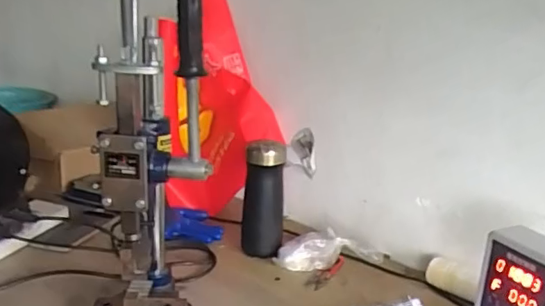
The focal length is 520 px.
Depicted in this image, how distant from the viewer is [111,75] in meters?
0.578

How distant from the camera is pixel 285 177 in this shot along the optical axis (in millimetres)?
1100

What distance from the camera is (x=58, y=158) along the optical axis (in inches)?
46.71

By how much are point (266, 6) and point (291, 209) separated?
0.441 metres

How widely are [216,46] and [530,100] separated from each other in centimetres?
62.6

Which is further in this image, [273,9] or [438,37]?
[273,9]

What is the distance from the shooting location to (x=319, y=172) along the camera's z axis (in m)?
1.060

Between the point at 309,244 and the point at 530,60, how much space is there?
45.7cm

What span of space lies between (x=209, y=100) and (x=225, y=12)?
204 millimetres

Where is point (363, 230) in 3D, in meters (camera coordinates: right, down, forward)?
(0.179, 0.153, 1.002)

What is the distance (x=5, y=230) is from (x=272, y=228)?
452 millimetres

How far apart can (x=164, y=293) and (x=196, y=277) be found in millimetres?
116

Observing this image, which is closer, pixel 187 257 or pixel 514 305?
pixel 514 305

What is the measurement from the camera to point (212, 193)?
1.150m

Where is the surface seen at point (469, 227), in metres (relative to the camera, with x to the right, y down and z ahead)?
(0.335, 0.127, 0.852)

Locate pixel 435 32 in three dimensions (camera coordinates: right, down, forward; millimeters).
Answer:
(251, -185, 788)

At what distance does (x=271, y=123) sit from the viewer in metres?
1.097

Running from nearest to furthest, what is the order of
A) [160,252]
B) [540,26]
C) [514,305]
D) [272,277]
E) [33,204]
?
[514,305] < [540,26] < [160,252] < [272,277] < [33,204]

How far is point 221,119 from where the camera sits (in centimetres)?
110.8

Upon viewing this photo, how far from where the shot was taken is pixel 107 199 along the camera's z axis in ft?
2.025

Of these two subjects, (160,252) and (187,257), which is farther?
(187,257)

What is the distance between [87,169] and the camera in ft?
4.027

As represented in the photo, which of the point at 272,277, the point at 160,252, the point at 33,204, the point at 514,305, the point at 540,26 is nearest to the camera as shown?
the point at 514,305
